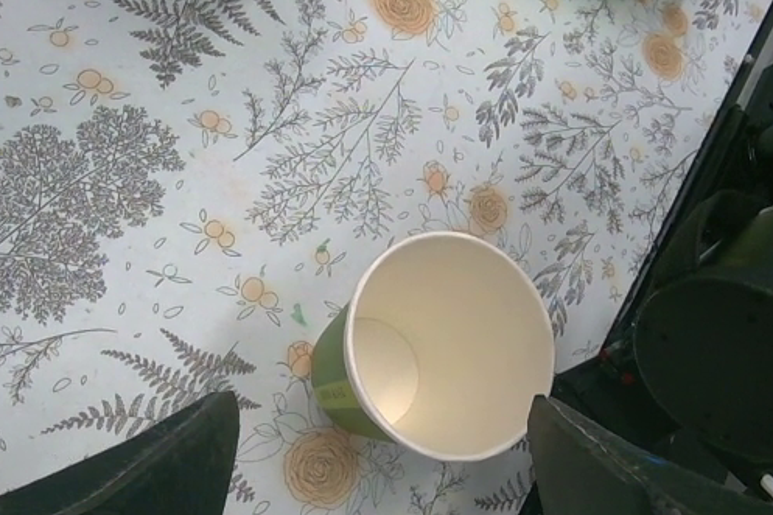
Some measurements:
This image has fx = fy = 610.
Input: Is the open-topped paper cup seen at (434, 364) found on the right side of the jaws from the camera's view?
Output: Yes
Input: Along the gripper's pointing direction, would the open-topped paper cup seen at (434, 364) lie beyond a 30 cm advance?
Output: No
